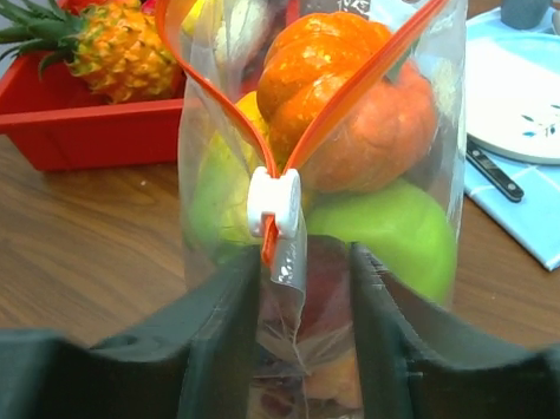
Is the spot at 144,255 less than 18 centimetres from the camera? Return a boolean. False
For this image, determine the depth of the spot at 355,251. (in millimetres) It's 140 millimetres away.
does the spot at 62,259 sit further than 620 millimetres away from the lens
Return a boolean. False
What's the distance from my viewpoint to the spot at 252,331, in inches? Depth: 5.3 inches.
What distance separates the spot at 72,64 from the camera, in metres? Roughly 0.465 metres from the viewpoint.
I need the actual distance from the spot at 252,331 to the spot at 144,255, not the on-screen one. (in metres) About 0.282 metres apart.
